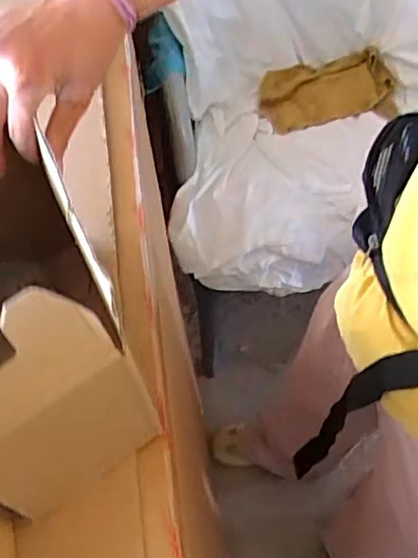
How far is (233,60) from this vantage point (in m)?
1.113

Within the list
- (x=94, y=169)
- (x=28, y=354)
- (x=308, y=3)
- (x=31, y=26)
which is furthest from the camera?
(x=308, y=3)

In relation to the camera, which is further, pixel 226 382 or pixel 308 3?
pixel 226 382

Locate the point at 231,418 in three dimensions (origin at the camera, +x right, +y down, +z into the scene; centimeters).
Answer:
(5.1, 31.7, 134.1)

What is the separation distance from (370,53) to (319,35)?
0.101 m

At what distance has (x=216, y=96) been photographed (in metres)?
1.124

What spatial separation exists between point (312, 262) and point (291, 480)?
48.2 centimetres

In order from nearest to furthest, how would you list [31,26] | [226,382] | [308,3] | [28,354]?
1. [28,354]
2. [31,26]
3. [308,3]
4. [226,382]

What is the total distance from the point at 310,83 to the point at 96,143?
596 millimetres

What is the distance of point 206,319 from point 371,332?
0.895 m

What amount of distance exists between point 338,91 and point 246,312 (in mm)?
508

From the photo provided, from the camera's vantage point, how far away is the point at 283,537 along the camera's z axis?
1135 mm

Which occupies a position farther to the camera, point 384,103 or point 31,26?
point 384,103

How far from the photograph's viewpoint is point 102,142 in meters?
0.710

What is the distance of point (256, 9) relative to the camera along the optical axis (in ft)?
3.517

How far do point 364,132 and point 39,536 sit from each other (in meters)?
0.928

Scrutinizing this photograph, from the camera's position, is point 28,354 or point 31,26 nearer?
point 28,354

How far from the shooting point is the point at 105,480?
18.72 inches

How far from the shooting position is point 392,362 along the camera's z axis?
1.612 feet

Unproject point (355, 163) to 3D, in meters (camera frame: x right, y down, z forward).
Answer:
(0.251, -0.192, 1.079)

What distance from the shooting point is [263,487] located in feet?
4.054

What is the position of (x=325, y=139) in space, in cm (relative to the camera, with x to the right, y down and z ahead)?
(20.6, -24.2, 112.5)

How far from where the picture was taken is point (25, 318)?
0.334m
